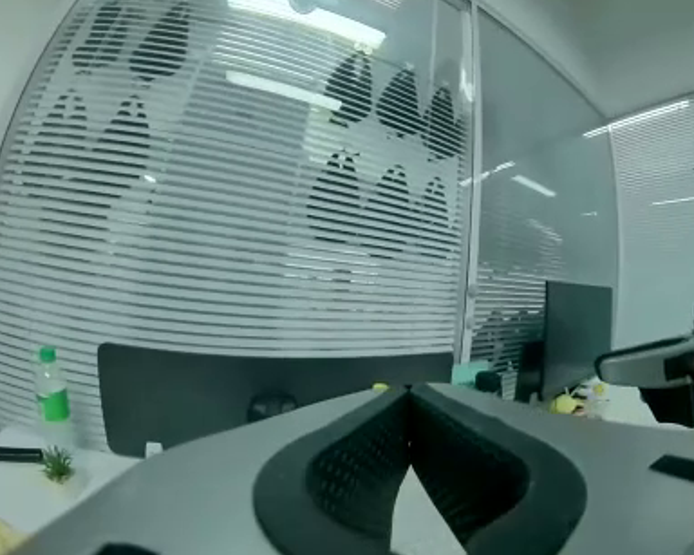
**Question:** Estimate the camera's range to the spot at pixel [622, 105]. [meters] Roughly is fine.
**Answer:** 0.92 meters

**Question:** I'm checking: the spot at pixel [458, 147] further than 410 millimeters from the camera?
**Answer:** Yes

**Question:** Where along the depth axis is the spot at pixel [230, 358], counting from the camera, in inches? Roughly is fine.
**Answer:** 20 inches

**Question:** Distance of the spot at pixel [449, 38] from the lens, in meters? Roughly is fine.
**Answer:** 0.72 meters

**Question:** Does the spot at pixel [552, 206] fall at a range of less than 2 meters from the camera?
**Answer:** Yes

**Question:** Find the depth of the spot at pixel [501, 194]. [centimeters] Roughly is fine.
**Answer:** 78 centimeters

